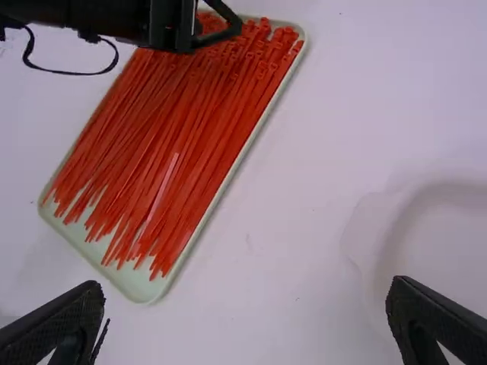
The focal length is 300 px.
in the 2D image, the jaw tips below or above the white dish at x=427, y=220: Below
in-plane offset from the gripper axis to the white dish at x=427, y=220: Right 15.4 cm, down 6.3 cm
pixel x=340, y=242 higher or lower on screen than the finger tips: Higher
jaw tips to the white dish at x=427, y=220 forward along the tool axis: 14.4 cm
